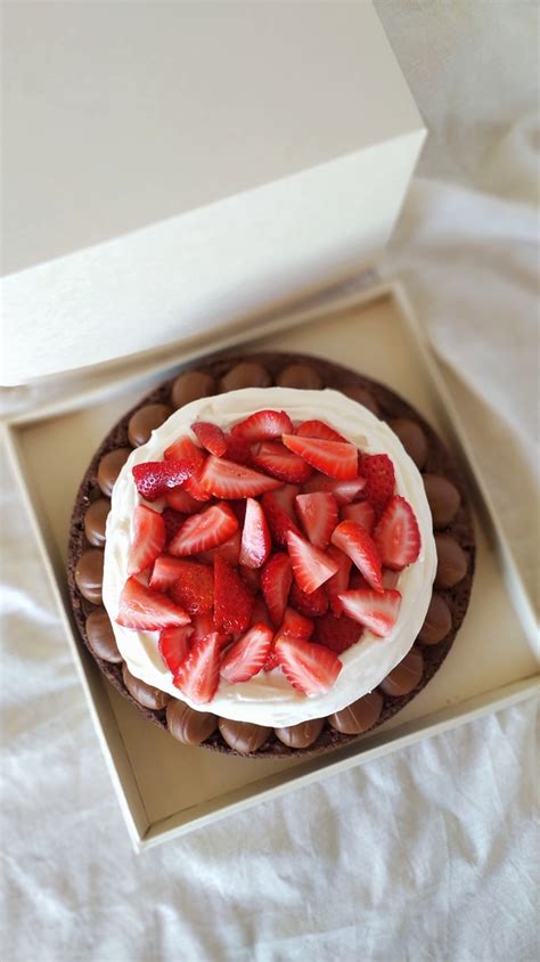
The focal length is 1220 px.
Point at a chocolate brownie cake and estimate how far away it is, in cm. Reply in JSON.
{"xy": [301, 603], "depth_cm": 56.6}
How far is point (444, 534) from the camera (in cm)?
62.4
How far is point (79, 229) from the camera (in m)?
0.54
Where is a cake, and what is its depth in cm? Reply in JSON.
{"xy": [270, 553], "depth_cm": 57.3}
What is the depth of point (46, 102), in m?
0.53
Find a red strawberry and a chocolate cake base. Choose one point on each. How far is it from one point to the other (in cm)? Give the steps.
Red strawberry: at (234, 480), depth: about 57.1 cm
Chocolate cake base: at (266, 376), depth: about 63.7 cm
Offset across the image: about 5.6 cm
Depth offset = 63.7 - 57.1 = 6.6 cm
Distance = sqrt(offset across the image^2 + depth offset^2) = sqrt(5.6^2 + 6.6^2) = 8.7 cm
